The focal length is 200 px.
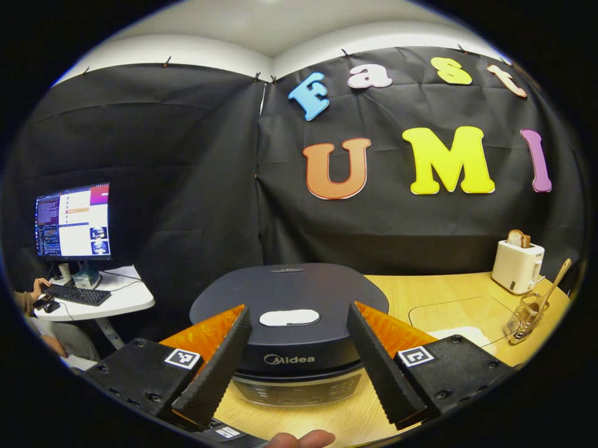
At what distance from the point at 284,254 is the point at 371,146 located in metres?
0.65

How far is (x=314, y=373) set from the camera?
0.12m

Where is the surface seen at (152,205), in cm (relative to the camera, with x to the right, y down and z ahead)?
(-62.6, -9.4, 67.7)

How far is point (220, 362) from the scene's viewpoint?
70 millimetres

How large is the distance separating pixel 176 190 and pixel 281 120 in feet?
2.12

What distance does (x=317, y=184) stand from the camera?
0.80 metres

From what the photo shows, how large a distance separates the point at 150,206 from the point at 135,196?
0.09 metres

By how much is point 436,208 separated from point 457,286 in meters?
0.30

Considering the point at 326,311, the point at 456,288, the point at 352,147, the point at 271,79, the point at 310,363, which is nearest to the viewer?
the point at 310,363

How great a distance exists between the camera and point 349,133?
71.3 cm

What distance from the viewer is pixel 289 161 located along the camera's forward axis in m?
0.87

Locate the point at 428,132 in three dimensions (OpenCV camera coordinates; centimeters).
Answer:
(45.0, -36.5, 50.8)

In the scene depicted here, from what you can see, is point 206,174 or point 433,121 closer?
point 433,121

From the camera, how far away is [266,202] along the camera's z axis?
94.7cm

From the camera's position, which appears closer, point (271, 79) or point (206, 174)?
point (206, 174)

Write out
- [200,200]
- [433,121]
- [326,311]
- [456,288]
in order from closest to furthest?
[326,311] → [456,288] → [433,121] → [200,200]

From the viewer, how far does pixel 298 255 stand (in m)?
0.87

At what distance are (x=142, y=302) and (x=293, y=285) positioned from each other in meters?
0.52

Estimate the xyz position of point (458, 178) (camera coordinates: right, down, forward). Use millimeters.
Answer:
(522, -171, 479)

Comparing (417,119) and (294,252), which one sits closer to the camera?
(417,119)

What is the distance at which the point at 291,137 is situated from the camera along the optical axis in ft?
2.86

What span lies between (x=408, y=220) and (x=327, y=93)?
0.74 m

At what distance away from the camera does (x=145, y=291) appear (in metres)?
0.48
